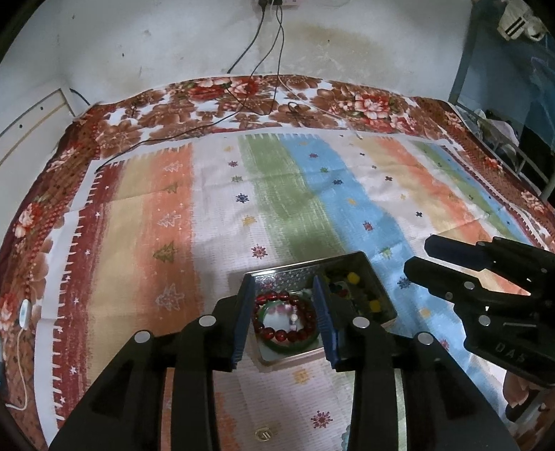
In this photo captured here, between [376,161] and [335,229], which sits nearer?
[335,229]

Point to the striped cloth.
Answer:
[316, 191]

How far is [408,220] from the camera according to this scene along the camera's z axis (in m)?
0.370

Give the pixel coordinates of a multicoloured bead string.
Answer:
[352, 277]

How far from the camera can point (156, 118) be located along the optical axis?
56.6 cm

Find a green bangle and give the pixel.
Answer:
[301,343]

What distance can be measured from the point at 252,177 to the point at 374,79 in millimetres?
915

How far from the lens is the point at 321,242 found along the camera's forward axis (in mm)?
329

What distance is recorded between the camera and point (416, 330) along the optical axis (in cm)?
22.8

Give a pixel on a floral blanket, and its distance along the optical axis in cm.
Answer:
[244,99], 68.5 cm

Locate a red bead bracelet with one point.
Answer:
[281,334]

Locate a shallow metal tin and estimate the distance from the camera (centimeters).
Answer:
[305, 268], 23.0 centimeters

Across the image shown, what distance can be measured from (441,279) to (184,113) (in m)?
0.742

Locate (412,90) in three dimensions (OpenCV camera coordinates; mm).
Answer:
(738, -750, 875)

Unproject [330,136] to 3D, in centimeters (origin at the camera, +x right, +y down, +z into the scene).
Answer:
(14.9, -25.3, 57.8)

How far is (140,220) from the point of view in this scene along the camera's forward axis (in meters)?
0.321

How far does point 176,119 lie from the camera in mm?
573

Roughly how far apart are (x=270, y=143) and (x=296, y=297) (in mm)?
388

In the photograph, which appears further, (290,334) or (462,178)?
(462,178)

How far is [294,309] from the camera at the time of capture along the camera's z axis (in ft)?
0.808

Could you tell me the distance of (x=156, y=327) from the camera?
0.215m

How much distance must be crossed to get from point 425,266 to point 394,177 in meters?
0.429

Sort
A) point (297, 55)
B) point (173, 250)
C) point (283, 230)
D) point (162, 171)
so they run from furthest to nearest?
1. point (297, 55)
2. point (162, 171)
3. point (283, 230)
4. point (173, 250)
